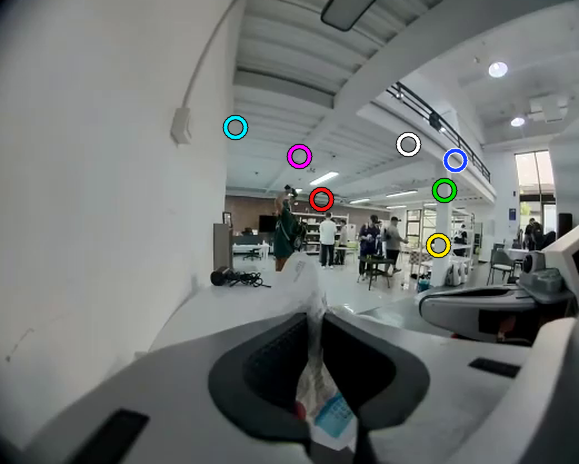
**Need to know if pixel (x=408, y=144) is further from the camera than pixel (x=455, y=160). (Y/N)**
N.

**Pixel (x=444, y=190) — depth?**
2.31 m.

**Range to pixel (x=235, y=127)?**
2.47 m.

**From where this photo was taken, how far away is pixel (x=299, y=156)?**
3.13 m.

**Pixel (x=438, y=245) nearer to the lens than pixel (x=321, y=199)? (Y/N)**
Y.

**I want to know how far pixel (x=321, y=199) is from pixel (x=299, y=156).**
1.92 m.

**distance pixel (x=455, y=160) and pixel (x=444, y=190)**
0.89 m.

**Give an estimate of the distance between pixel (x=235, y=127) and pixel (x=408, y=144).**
2.71 m.

